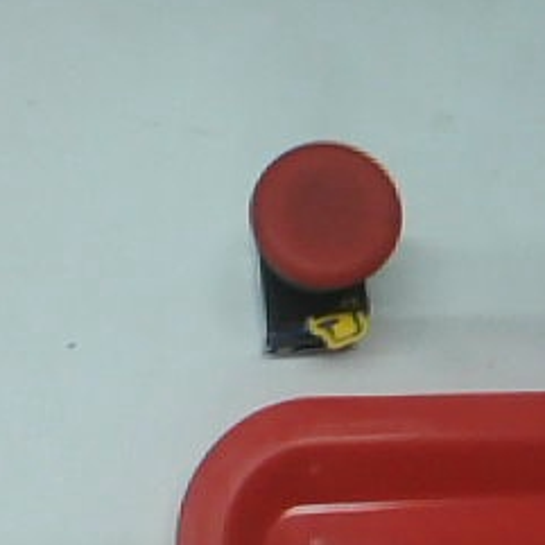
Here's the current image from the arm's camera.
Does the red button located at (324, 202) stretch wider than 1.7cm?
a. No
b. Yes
b. Yes
